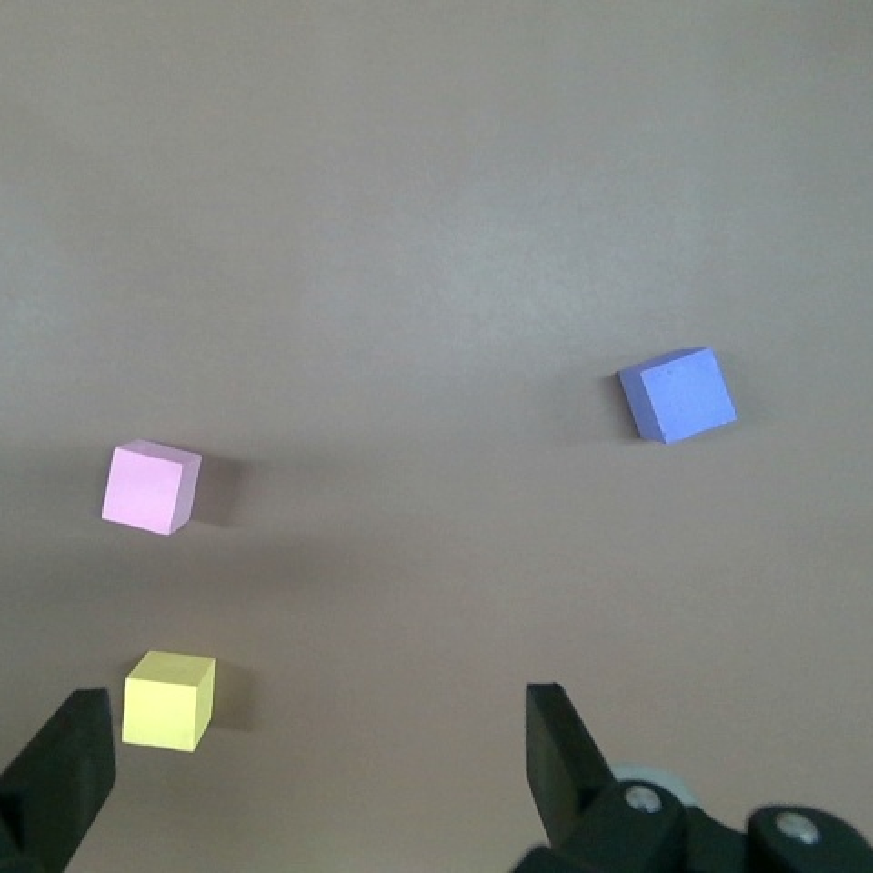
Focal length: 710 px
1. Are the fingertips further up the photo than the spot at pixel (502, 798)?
Yes.
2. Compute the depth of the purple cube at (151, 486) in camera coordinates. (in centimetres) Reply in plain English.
I'd say 57.0 cm.
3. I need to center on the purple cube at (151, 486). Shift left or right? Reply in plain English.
Looks like left.
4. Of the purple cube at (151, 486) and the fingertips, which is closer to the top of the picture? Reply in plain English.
The purple cube at (151, 486) is closer to the top edge than the fingertips.
